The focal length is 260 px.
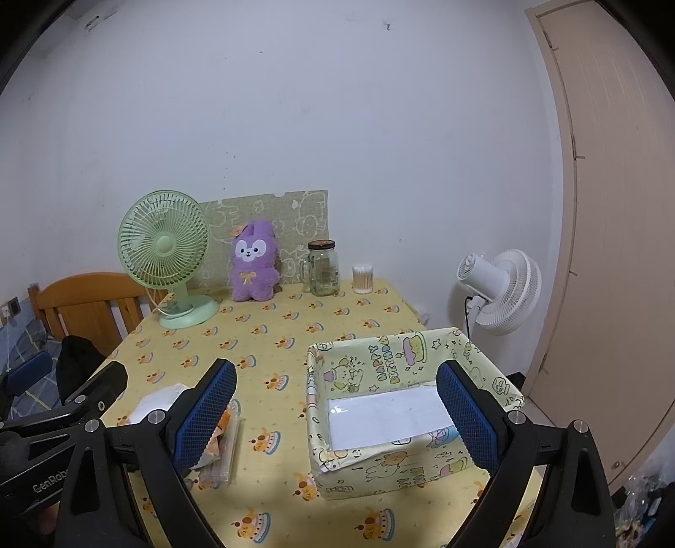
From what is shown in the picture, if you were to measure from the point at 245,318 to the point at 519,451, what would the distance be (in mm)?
606

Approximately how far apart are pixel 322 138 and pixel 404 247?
42.9cm

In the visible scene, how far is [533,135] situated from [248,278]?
1.237 meters

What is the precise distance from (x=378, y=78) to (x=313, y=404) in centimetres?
87.8

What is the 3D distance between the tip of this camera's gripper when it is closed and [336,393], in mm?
214

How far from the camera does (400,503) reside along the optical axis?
18.8 centimetres

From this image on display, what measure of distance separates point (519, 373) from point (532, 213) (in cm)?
86.6

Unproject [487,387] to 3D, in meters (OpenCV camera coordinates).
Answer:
(0.164, 0.105, 0.232)

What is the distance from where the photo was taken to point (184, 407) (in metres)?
0.071

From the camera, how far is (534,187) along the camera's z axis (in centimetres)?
78.7

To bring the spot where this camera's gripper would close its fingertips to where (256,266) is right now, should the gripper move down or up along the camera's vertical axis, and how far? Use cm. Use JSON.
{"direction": "up", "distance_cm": 10.2}

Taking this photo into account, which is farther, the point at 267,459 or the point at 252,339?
the point at 252,339

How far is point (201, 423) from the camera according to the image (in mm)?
73

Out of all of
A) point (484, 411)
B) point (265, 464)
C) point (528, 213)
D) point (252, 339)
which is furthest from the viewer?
point (528, 213)

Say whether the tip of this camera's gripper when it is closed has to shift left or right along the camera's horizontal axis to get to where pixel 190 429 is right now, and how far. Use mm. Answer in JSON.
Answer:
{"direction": "left", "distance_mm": 48}

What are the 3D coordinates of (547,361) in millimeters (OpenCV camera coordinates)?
(1076, 357, 958)

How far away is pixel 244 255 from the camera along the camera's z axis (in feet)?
2.196

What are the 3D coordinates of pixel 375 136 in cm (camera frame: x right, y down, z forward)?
(12.1, -46.6, 68.2)

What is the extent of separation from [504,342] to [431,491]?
1085mm

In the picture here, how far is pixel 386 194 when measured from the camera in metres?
0.750

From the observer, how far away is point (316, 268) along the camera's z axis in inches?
26.97

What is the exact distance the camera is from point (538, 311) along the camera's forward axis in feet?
3.245

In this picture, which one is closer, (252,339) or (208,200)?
(252,339)

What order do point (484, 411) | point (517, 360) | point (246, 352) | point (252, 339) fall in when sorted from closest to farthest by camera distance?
point (484, 411)
point (246, 352)
point (252, 339)
point (517, 360)

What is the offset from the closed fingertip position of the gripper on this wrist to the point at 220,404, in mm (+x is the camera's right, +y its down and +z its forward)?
(-47, 10, -39)

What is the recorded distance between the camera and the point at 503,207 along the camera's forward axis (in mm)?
806

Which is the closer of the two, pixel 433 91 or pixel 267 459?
pixel 267 459
